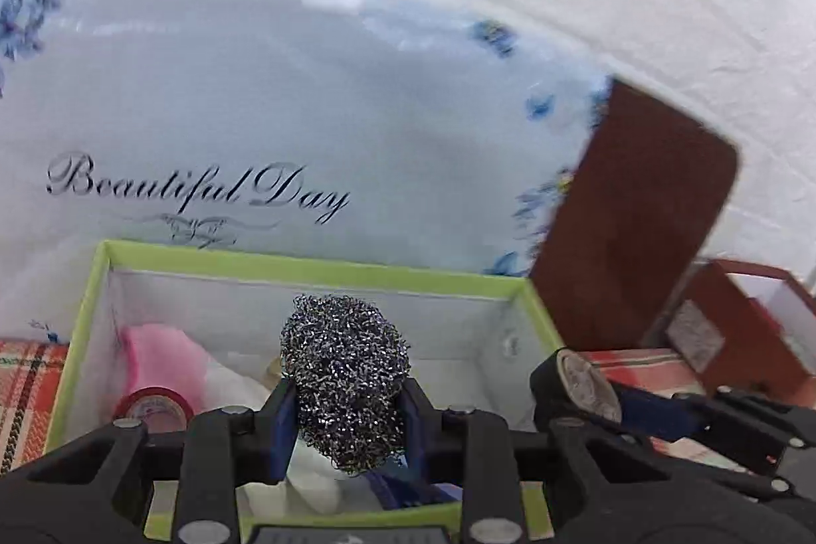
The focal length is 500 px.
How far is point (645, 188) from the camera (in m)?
0.330
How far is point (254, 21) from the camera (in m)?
0.210
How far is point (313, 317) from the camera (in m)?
0.158
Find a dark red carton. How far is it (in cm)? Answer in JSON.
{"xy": [755, 325], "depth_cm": 36.4}
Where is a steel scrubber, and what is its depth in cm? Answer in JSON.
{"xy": [345, 382], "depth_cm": 14.1}
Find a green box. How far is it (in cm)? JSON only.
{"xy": [86, 325], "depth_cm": 21.5}
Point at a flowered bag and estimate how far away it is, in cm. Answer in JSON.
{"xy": [222, 119], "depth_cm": 23.7}
